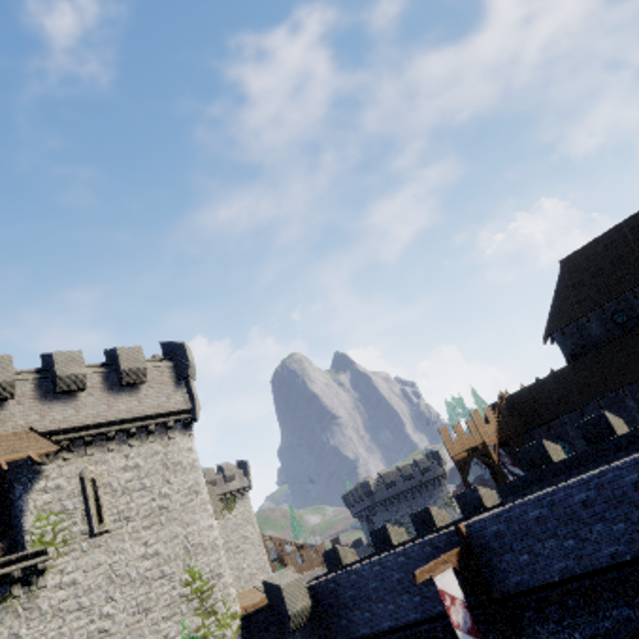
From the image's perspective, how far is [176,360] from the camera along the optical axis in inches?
1253

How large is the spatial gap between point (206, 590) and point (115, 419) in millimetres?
8334

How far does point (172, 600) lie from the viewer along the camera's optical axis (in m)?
27.0

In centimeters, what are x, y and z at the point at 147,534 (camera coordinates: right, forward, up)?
(-726, 2755, -886)

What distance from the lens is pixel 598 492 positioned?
67.7 ft

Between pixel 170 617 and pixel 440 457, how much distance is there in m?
58.1

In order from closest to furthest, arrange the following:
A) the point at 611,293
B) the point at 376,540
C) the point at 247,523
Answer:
the point at 376,540
the point at 611,293
the point at 247,523

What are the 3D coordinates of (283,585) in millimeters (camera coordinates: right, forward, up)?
(-1504, 28511, -11307)

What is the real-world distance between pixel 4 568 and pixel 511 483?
19.8 meters

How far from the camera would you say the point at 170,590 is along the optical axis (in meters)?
27.1

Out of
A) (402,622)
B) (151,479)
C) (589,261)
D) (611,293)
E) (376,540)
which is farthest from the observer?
(589,261)

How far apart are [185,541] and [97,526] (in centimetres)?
412

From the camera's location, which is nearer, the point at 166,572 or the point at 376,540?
the point at 166,572

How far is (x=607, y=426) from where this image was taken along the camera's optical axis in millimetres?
24381

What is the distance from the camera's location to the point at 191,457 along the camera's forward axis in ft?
100

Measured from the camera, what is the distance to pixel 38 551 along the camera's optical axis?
24.0 metres

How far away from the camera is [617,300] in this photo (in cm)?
4575

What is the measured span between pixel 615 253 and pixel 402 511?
43502 mm

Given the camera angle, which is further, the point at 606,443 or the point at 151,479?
the point at 151,479

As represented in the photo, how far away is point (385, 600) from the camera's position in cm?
2711

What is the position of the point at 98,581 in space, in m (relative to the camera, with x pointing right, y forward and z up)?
(-8.55, 25.51, -9.91)

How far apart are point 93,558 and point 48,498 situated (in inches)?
117
